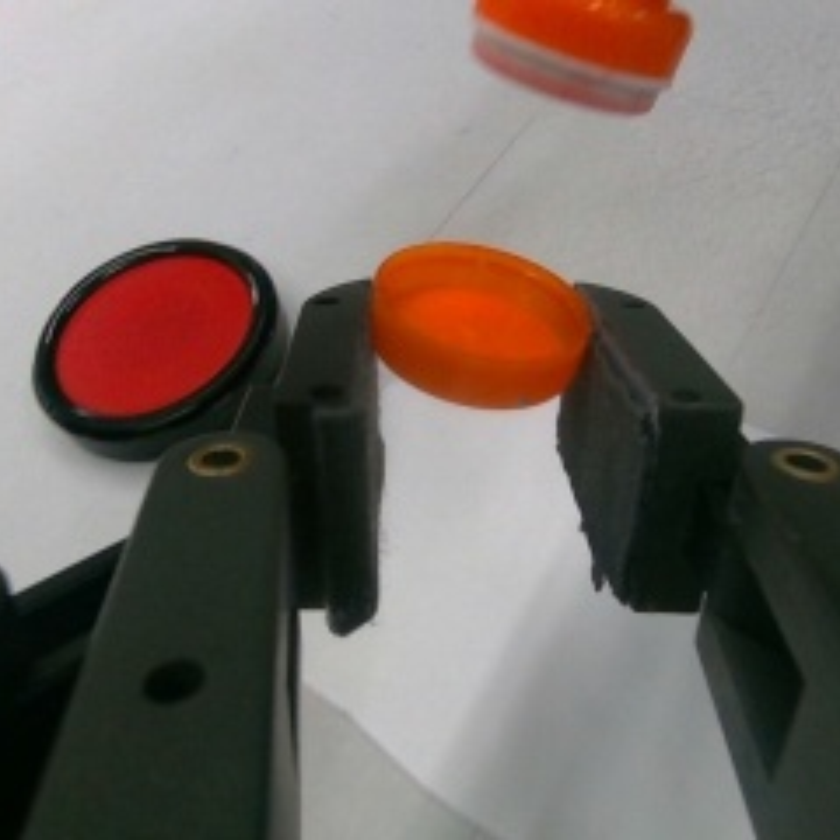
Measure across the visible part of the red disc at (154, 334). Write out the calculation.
Actual span: about 5.6 cm
Endpoints: (65, 394), (243, 276)
Span in pixels = sqrt((243 - 65)^2 + (394 - 276)^2) = 214 px
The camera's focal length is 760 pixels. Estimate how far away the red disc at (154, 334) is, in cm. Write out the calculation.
Distance = focal length * actual span / span in pixels = 760 * 5.6 / 214 = 19.9 cm
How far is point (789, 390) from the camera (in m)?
0.180
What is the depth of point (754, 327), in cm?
19.1
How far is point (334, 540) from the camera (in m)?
0.077
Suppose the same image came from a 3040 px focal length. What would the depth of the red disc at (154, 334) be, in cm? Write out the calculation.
Distance = focal length * actual span / span in pixels = 3040 * 5.6 / 214 = 79.6 cm
